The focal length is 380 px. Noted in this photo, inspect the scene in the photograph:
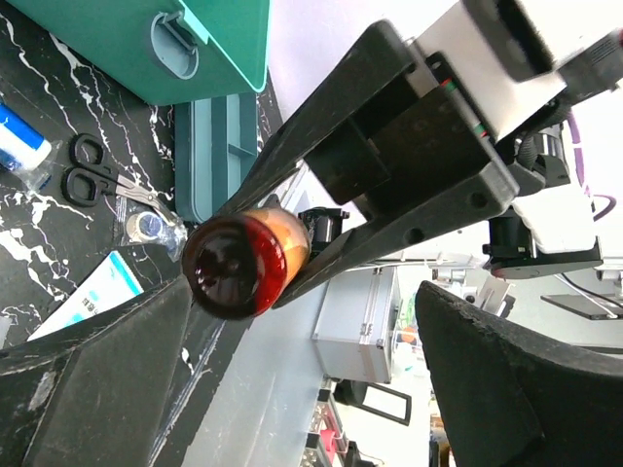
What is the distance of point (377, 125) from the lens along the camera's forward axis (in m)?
0.192

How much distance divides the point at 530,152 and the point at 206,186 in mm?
360

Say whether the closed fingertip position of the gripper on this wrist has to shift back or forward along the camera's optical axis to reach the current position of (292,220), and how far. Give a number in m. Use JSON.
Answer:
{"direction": "forward", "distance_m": 0.041}

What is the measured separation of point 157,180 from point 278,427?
1.630ft

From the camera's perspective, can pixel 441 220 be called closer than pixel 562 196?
Yes

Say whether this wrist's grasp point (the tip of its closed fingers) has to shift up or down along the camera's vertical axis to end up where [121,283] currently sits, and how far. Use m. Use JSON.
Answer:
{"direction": "down", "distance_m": 0.025}

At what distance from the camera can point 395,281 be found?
94.1 cm

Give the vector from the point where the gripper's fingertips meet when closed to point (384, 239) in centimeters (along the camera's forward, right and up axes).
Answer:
(3.5, 4.1, 1.7)

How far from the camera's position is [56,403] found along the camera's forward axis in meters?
0.069

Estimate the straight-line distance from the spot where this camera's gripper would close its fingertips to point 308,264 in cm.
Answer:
5.4

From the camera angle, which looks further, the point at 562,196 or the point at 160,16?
the point at 562,196

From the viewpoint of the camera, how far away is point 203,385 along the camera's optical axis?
0.471 metres

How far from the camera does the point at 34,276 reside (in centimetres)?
27.9

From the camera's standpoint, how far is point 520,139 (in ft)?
0.823

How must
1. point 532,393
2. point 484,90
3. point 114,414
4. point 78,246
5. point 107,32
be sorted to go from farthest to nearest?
point 78,246 → point 107,32 → point 484,90 → point 114,414 → point 532,393

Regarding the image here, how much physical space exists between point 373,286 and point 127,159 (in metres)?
0.677

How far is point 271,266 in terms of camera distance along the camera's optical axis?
0.499ft

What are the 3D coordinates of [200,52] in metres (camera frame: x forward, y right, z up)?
(0.296, -0.082, 0.144)

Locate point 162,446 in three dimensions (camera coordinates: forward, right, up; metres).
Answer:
(0.399, -0.150, -0.222)

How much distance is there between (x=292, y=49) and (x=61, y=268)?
1.814 ft

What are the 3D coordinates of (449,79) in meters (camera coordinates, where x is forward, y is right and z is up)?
(0.165, 0.063, 0.069)

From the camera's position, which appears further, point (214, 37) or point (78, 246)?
point (214, 37)

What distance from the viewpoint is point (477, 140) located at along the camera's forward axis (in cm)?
16.5

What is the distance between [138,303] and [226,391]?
0.456 meters

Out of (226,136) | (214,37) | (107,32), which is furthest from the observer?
(226,136)

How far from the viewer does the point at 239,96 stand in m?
0.564

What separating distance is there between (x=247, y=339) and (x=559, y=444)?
1.784 feet
